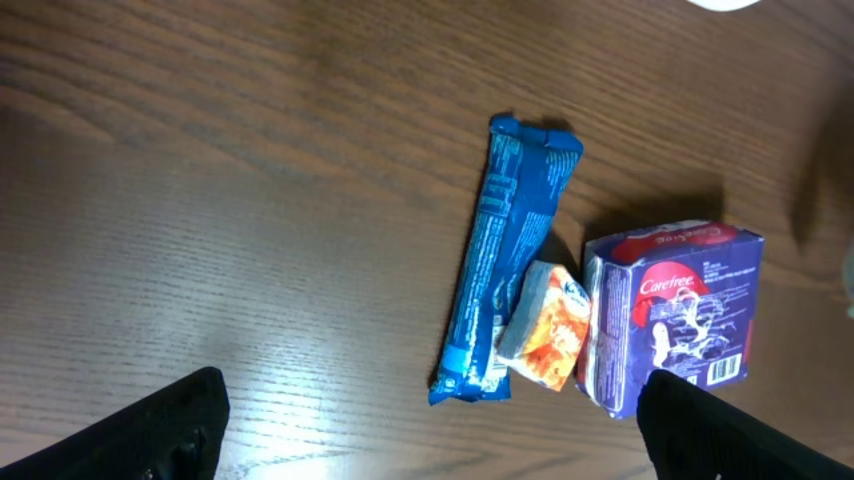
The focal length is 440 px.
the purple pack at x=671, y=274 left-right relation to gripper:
right
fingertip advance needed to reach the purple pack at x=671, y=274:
17 centimeters
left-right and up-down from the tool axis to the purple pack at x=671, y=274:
right 16 centimeters, down 7 centimeters
